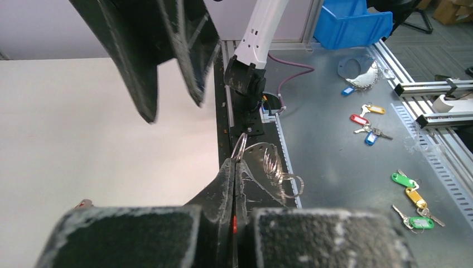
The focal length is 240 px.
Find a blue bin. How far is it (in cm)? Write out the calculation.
Pixel: (351, 25)
Opposite edges: (316, 24), (392, 24)
Size in the image = 392 - 316 = 76 px
True size ≈ 25.6 cm
Distance from the camera = focal length · true size / size in the image = 240 · 25.6 / 76 = 80.8 cm
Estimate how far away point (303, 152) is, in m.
0.57
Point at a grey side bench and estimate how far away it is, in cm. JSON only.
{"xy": [334, 145], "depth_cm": 58.6}
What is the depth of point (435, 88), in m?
0.70
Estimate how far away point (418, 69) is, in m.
2.16
